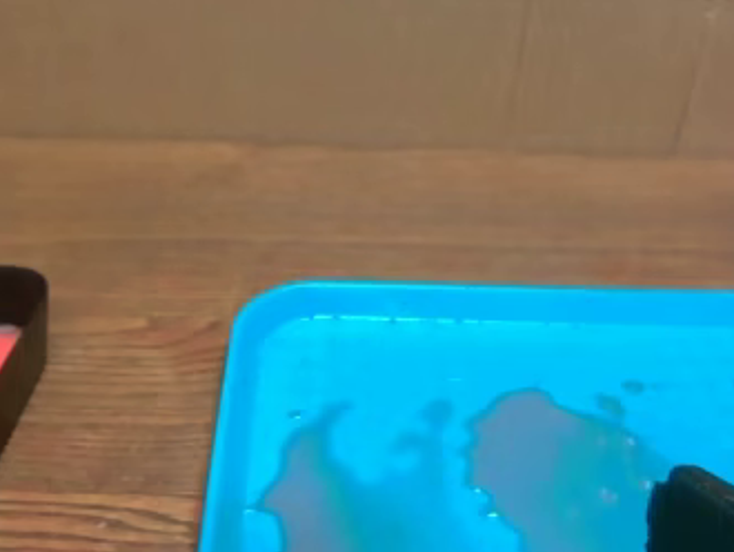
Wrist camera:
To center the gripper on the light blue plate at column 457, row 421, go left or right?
Right
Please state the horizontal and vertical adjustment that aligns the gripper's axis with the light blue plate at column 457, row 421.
Right by 7.2cm, down by 15.0cm
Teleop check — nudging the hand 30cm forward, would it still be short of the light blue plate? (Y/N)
N
